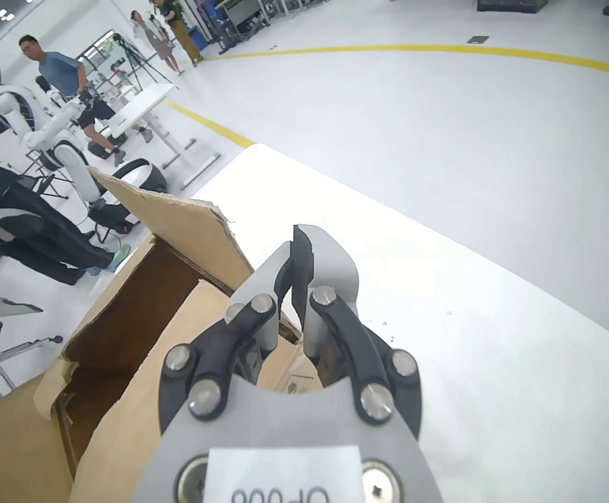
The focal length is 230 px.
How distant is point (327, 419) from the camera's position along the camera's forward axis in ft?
0.179

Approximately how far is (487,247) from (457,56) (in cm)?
145.2

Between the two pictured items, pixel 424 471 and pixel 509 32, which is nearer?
pixel 424 471

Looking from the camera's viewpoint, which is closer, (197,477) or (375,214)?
(197,477)

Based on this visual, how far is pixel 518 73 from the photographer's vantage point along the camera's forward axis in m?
1.112

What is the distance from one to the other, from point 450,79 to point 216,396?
6.295ft

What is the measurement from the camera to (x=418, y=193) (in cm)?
103.1

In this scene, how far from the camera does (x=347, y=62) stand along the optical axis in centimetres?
195.7

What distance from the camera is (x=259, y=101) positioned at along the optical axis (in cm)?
232.0

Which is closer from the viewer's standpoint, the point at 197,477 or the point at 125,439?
the point at 197,477

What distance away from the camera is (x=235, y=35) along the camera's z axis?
4.190m

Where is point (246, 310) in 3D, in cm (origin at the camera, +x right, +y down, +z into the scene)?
(-1.7, 2.4, 8.4)

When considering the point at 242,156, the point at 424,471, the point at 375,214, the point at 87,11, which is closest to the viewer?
the point at 424,471

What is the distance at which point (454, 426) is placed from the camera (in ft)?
0.690

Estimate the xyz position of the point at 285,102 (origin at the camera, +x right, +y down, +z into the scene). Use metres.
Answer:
(-0.073, -1.308, 2.061)

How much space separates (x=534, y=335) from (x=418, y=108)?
1.507 metres

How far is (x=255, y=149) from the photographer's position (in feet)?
2.153

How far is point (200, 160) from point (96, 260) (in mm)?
1211

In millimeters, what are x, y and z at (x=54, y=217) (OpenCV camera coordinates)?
(-1627, -192, 1491)

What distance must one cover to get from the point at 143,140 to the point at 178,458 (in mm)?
4447

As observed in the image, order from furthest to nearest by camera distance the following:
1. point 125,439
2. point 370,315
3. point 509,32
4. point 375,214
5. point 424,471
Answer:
point 509,32, point 375,214, point 370,315, point 125,439, point 424,471

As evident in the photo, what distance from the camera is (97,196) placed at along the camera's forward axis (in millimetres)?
1905

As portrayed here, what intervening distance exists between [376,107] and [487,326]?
1.630 meters
